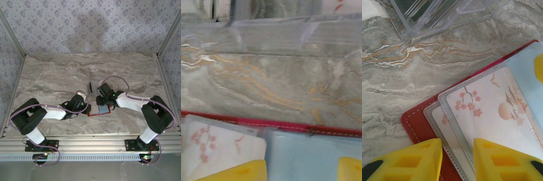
Laterally, the blossom card @ [217, 145] lies away from the gripper tips by forty-eight millimetres to the left.
For the fingertips to be even with the blossom card @ [217, 145], the arm must advance twenty-seven millimetres.
